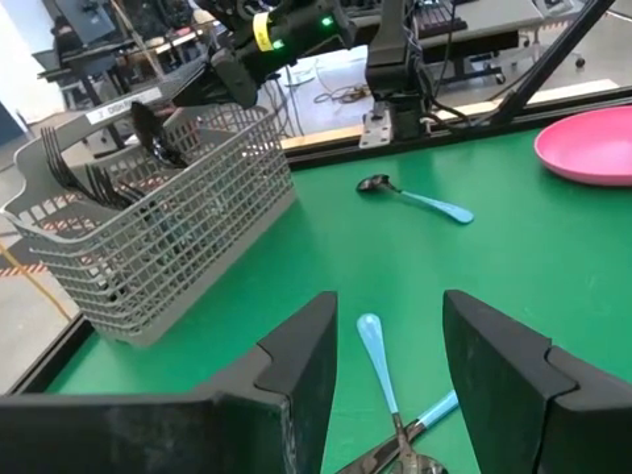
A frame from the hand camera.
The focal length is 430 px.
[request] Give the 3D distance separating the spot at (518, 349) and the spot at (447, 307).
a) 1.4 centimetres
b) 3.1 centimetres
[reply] b
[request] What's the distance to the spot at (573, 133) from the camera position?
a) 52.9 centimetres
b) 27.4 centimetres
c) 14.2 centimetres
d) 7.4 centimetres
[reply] a
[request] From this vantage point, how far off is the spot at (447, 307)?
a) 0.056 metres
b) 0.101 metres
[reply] b
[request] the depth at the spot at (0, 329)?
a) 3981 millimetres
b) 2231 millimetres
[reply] b
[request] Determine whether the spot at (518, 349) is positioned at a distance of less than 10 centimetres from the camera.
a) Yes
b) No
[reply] a
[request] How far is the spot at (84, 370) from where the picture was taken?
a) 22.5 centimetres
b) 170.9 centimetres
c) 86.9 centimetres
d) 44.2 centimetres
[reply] d
